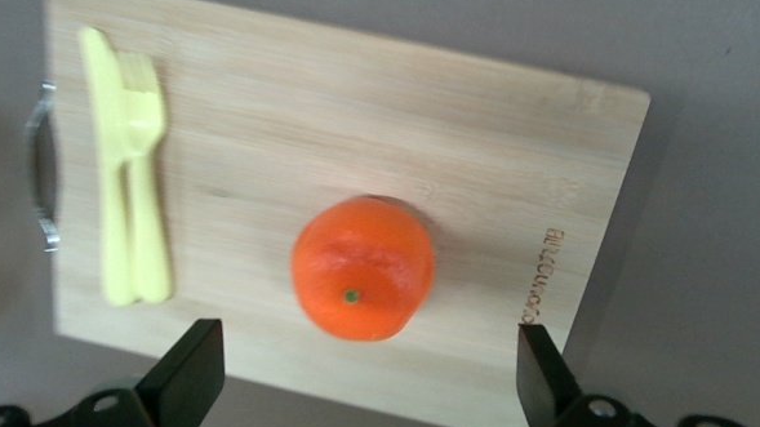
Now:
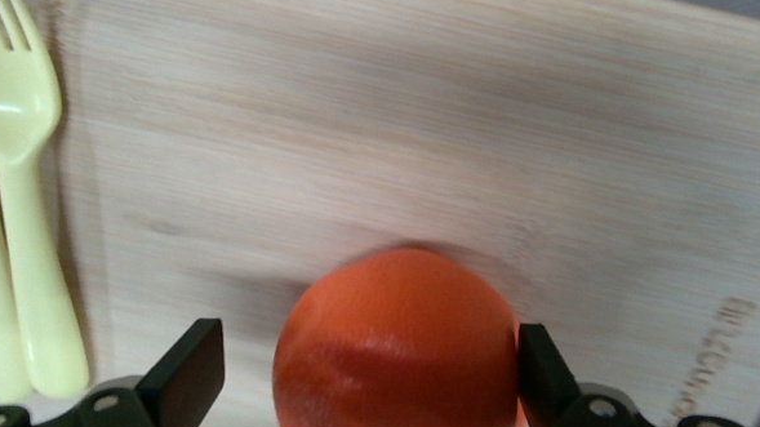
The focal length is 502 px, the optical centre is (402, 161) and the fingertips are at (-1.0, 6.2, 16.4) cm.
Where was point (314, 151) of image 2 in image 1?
[306, 145]
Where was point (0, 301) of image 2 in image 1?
[121, 241]
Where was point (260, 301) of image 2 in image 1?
[276, 238]
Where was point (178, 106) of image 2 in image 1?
[230, 121]
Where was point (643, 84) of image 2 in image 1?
[484, 105]
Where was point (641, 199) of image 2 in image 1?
[490, 170]
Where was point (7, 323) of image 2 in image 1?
[125, 254]
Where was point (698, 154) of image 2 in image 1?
[519, 143]
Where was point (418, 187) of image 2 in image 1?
[365, 165]
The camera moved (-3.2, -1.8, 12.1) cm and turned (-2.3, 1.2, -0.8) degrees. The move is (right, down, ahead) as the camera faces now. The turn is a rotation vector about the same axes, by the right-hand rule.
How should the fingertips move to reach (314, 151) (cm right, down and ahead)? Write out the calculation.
In image 1: (306, 145)
Lens distortion: small
Corrected for the turn = (306, 145) rotated by (2.3, -1.2, 0.8) degrees = (295, 123)
Parallax in y = 123 - 151 = -28 px
Pixels from centre = 123 - 161 = -38 px
Depth = (focal length · move down - pixels from centre · move ahead) / parallax = (502 · (-1.8) - (-38) · 12.1) / (-28) = (-903.6 - (-459.8)) / (-28) = -443.8 / (-28) = 15.8 cm
Right of the camera = (x - centre x) · depth / focal length = (314 - 402) · 15.8 / 502 = -2.8 cm
Down from the camera = (y - centre y) · depth / focal length = (151 - 161) · 15.8 / 502 = -0.3 cm
Offset = (right, down, depth) - fingertips = (-2.8, -0.3, 15.8) - (-1.0, 6.2, 16.4) = (-1.8, -6.5, -0.6) cm
Between the fingers? no
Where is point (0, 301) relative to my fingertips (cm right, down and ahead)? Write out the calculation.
In image 1: (121, 241)
Lens distortion: small
Corrected for the turn = (121, 241) rotated by (2.3, -1.2, 0.8) degrees = (108, 217)
Parallax in x = 108 - 0 = 108 px
Pixels from centre = 108 - 402 = -294 px
Depth = (focal length · move right - pixels from centre · move ahead) / parallax = (502 · (-3.2) - (-294) · 12.1) / 108 = (-1606.4 - (-3557.4)) / 108 = 1951 / 108 = 18.1 cm
Right of the camera ≈ -14.7 cm
Down from the camera ≈ 5.1 cm
Offset = (right, down, depth) - fingertips = (-14.7, 5.1, 18.1) - (-1.0, 6.2, 16.4) = (-13.7, -1.1, 1.7) cm
Between the fingers? no
